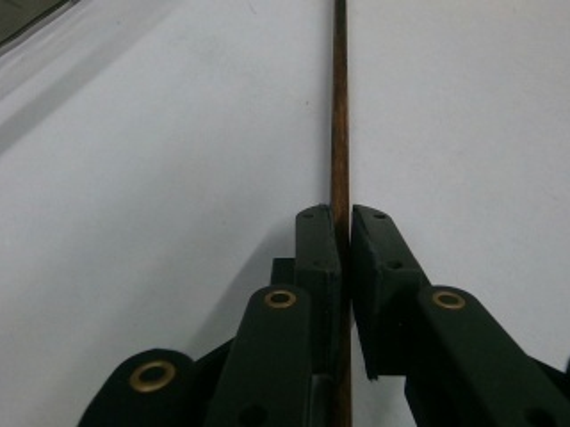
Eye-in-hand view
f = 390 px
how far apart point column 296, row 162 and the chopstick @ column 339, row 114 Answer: 0.024 meters.
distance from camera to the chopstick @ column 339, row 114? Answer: 0.133 meters.
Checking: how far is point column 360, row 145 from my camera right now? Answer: 0.131 meters.
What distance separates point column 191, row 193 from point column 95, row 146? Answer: 0.036 meters.
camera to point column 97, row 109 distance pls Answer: 0.134 meters.
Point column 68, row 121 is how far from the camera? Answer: 0.132 meters.
